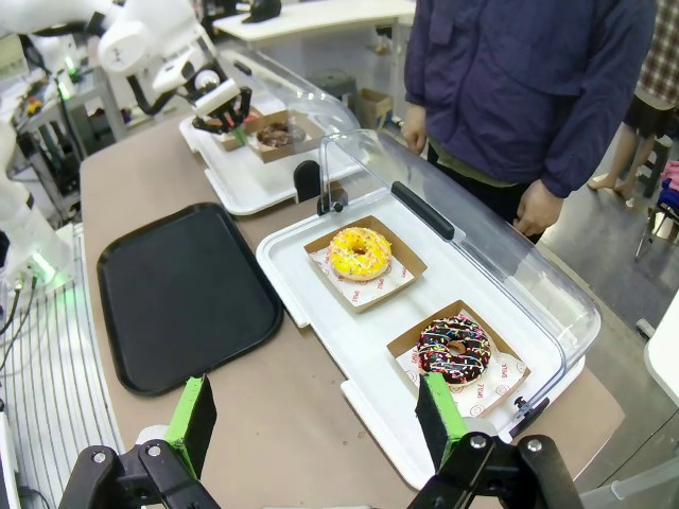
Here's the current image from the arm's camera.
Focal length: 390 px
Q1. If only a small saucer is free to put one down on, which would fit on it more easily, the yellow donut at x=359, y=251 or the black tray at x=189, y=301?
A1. the yellow donut

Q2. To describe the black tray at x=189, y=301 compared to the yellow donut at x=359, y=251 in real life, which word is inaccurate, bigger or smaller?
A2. smaller

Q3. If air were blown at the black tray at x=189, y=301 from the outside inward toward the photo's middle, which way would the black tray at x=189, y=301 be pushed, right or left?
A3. right

